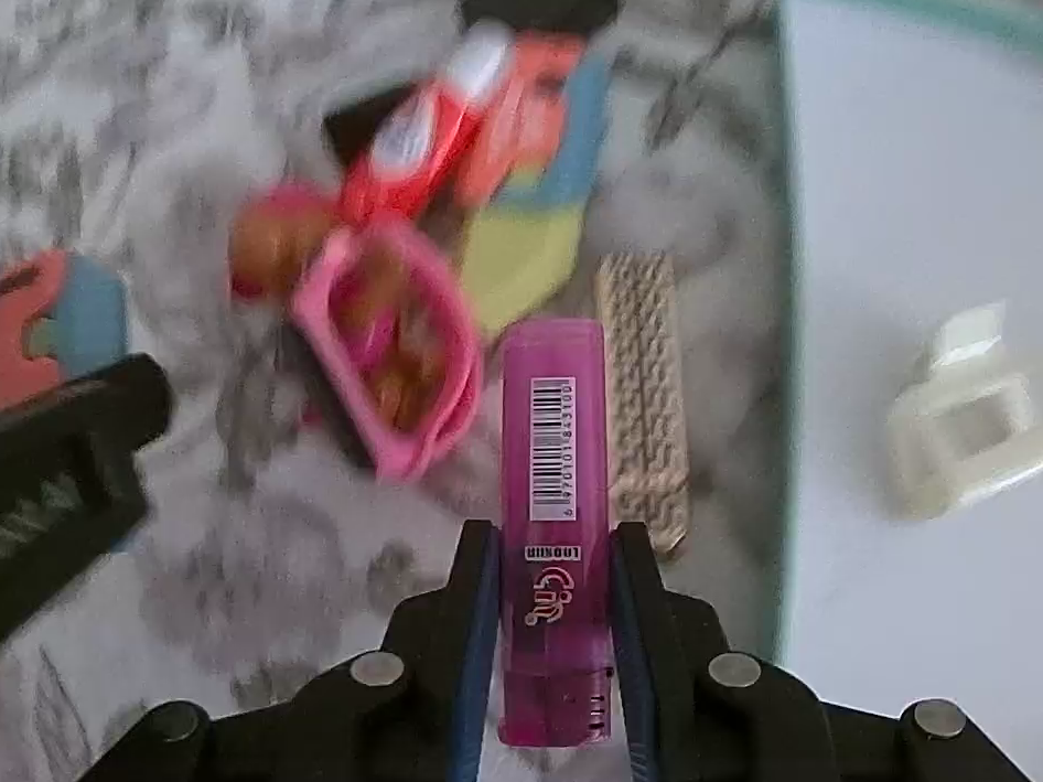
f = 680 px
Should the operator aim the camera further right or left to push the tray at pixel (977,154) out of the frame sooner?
Left
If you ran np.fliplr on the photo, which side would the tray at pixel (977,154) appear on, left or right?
Left
